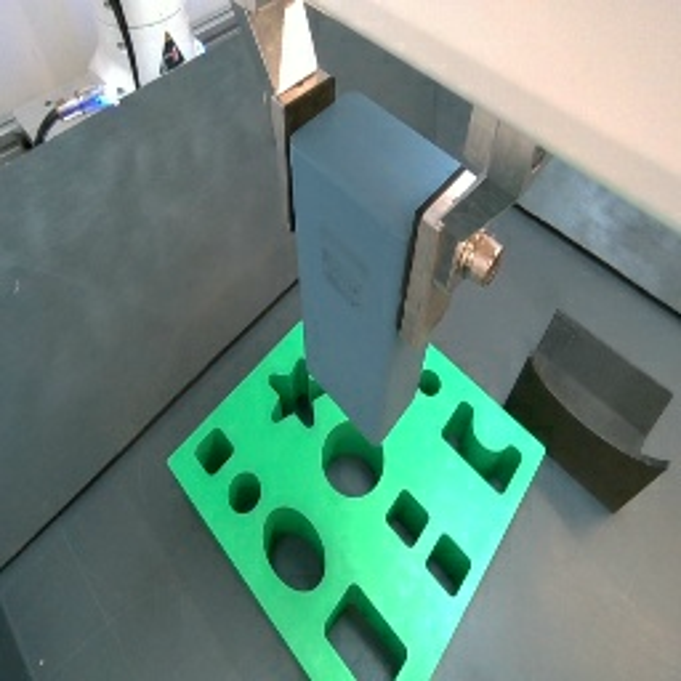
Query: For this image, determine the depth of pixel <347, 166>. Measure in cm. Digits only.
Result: 12.6
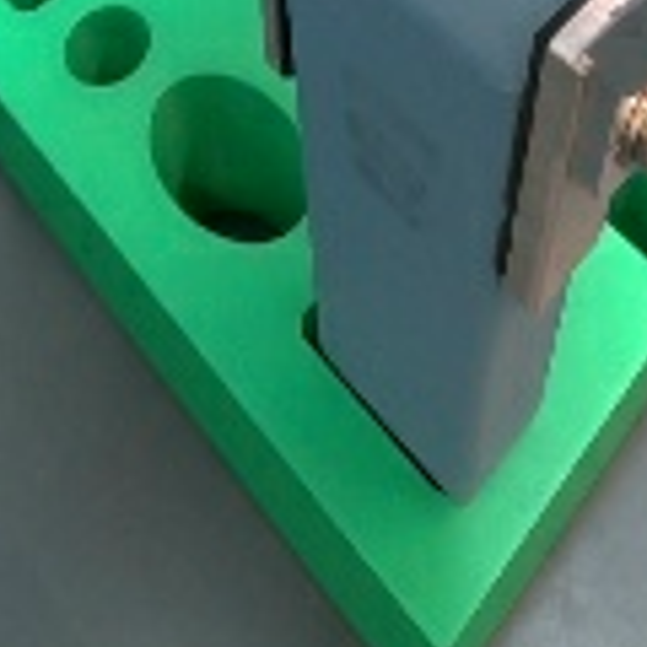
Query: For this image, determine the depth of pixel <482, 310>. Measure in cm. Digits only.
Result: 14.3
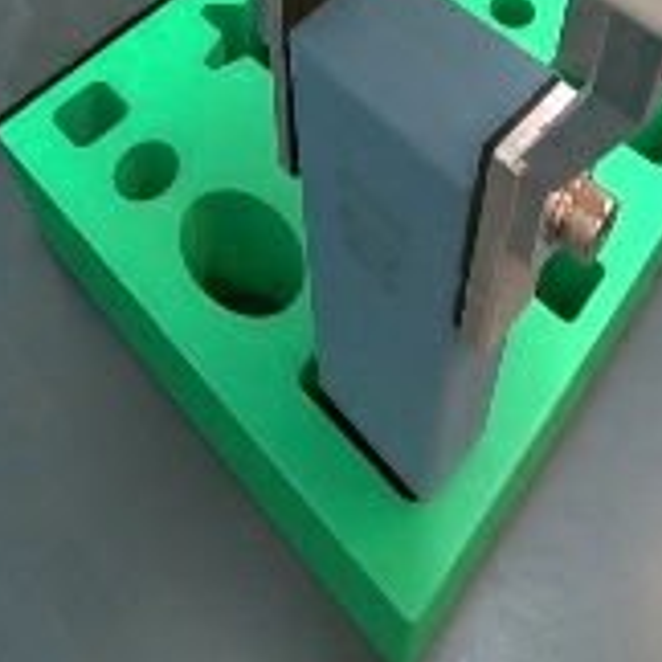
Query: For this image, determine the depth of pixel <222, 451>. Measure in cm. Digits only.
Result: 24.5
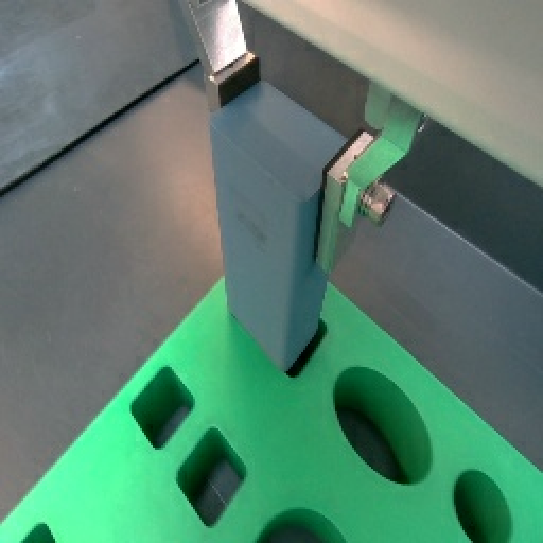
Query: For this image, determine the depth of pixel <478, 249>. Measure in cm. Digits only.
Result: 29.1
